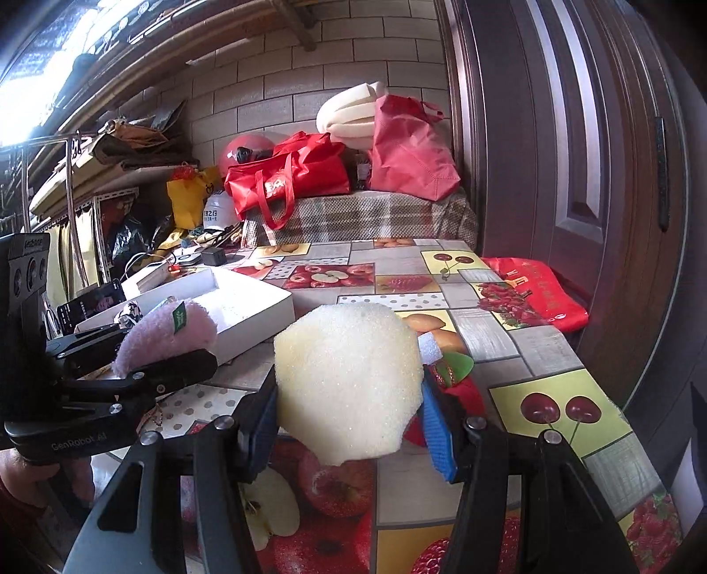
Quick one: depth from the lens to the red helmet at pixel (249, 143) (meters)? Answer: 0.848m
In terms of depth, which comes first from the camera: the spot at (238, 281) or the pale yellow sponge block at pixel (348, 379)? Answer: the pale yellow sponge block at pixel (348, 379)
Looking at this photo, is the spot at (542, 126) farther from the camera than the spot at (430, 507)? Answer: yes
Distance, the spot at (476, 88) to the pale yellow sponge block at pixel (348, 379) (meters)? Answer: 0.921m
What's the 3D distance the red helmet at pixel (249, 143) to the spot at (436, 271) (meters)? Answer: 0.834m
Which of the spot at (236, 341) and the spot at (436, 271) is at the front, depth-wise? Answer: the spot at (236, 341)
